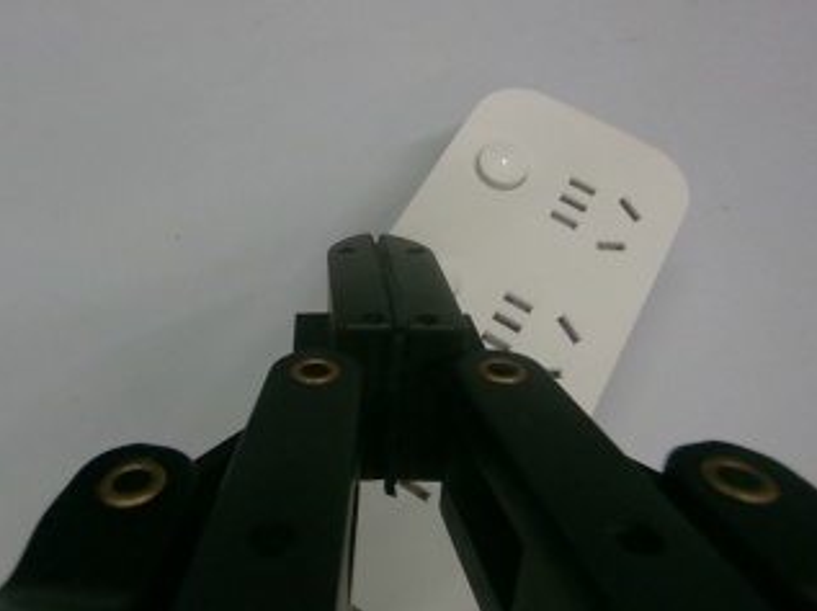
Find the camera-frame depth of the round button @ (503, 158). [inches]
Close to 6.4 inches.
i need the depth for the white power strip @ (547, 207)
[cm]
About 15.9 centimetres.
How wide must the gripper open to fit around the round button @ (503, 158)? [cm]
Probably around 1.4 centimetres.
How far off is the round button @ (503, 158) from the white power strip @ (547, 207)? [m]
Around 0.019 metres.
